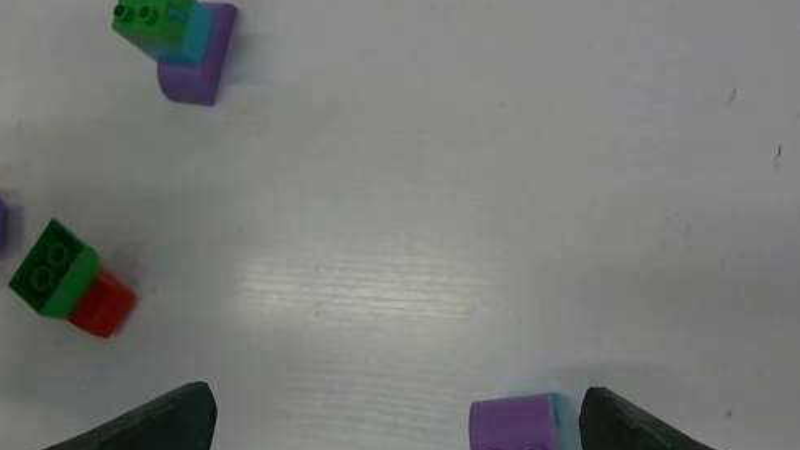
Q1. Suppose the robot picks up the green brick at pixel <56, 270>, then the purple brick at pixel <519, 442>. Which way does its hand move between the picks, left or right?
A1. right

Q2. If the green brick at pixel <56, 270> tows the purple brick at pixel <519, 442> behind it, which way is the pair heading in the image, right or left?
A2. left

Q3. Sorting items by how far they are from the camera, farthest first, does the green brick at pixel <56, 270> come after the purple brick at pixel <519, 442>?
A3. no

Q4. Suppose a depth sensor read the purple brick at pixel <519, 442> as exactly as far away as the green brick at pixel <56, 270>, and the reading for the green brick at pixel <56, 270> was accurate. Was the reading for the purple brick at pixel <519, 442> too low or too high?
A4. too high

